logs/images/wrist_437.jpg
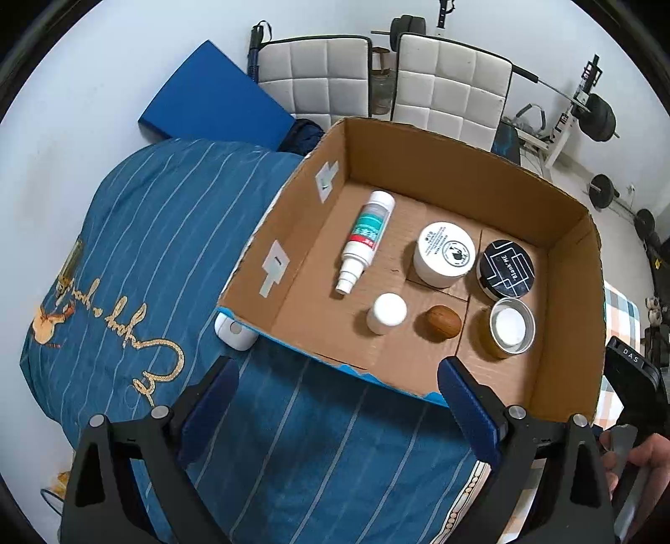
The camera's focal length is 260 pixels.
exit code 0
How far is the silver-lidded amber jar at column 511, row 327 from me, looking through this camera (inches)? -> 9.0
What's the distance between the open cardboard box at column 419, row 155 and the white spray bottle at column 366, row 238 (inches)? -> 4.8
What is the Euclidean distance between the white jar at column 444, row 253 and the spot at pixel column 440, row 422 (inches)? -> 7.1
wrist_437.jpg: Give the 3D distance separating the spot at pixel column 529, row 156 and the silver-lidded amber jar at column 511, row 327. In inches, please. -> 78.1
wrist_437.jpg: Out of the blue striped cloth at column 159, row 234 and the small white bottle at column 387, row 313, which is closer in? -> small white bottle
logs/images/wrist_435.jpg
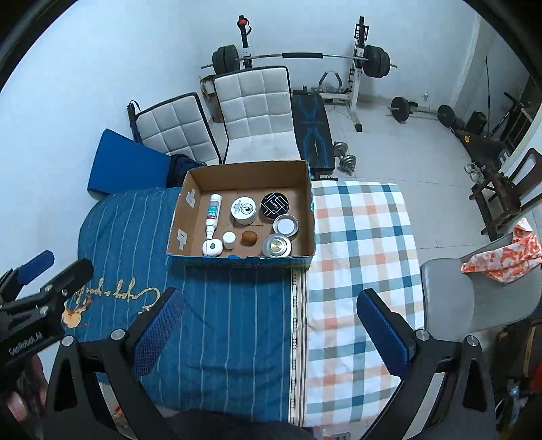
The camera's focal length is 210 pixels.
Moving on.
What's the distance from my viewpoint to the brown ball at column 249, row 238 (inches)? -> 20.9
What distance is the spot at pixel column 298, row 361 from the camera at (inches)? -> 16.2
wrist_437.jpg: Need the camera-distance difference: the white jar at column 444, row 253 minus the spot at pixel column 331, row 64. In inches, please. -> -12.5
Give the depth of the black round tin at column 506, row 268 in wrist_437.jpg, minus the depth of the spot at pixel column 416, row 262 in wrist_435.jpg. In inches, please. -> -8.7
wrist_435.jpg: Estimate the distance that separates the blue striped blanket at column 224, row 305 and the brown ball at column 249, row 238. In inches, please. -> 7.2
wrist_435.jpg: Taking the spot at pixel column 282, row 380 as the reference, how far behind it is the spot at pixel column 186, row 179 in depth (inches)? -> 5.6
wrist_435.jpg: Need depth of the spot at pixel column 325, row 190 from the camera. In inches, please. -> 23.3
